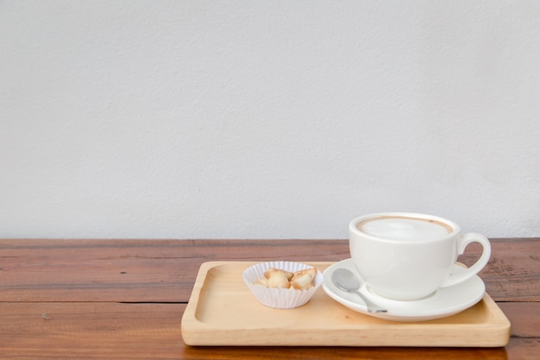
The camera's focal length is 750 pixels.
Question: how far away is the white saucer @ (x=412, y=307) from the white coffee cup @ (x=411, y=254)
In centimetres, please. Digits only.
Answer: 5.4

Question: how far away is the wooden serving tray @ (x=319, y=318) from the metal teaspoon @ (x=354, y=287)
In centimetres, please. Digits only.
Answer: 5.7

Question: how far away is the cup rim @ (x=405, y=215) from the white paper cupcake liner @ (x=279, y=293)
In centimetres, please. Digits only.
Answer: 15.5

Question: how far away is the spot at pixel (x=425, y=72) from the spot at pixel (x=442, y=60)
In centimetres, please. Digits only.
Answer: 2.3

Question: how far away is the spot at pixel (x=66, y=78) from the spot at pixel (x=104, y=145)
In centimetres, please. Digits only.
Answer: 9.3

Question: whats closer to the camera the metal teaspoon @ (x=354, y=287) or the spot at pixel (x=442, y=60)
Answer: metal teaspoon @ (x=354, y=287)

